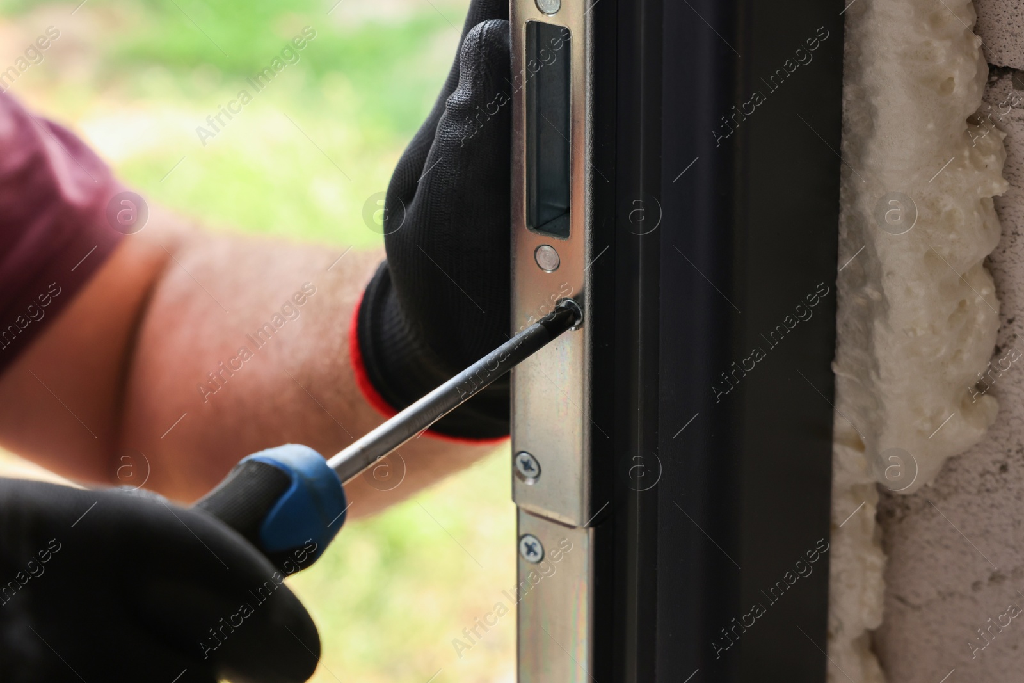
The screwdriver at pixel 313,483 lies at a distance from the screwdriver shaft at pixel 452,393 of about 6cm.
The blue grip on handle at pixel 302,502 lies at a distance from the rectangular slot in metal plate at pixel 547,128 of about 14cm.
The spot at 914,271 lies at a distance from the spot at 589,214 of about 12cm.
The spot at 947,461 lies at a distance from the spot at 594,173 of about 19cm.
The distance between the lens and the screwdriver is 45cm.
